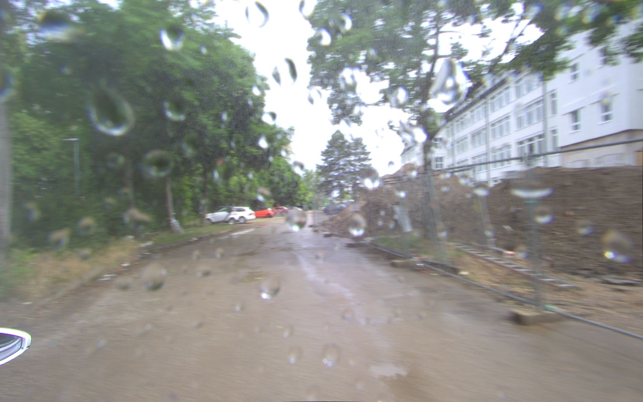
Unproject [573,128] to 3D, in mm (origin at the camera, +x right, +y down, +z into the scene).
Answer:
(21946, -6641, 28710)

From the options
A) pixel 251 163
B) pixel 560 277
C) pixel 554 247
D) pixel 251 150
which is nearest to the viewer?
pixel 560 277

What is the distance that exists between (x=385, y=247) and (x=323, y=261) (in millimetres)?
2107

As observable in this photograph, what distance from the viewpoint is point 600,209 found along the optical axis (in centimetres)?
822

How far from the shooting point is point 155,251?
34.8 feet

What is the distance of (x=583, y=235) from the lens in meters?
7.89

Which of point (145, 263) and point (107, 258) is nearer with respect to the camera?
point (107, 258)

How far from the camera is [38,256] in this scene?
639 centimetres

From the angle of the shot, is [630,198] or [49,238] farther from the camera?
[630,198]

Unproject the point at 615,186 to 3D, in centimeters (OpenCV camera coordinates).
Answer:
(762, -52, 853)

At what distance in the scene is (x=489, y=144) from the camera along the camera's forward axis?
4983 centimetres

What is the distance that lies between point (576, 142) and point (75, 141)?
35.7m

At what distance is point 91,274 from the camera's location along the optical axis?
660 cm

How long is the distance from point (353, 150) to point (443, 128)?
203 ft

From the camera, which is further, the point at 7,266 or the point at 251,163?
the point at 251,163

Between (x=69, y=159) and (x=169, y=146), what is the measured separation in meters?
7.04

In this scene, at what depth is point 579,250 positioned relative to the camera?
753cm

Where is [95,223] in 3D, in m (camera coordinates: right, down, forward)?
(-6.35, 0.45, 9.22)

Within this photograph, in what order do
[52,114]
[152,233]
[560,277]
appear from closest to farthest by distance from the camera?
[560,277] < [52,114] < [152,233]

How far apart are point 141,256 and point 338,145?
63228 millimetres

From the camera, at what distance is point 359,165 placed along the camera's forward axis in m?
70.8

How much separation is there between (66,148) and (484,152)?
172 ft

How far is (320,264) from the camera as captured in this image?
808 cm
